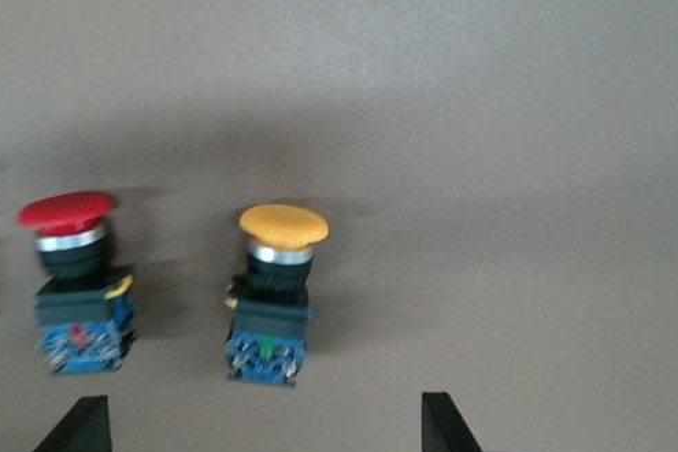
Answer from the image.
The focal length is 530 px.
Reading this photo left to right like a line of text, which comes first, the yellow cap near [286, 228] or the red-capped button near [70, 214]?
Answer: the red-capped button
Reading the image from left to right, which do you come to first, the red-capped button near [70, 214] or the yellow cap near [286, 228]?
Answer: the red-capped button
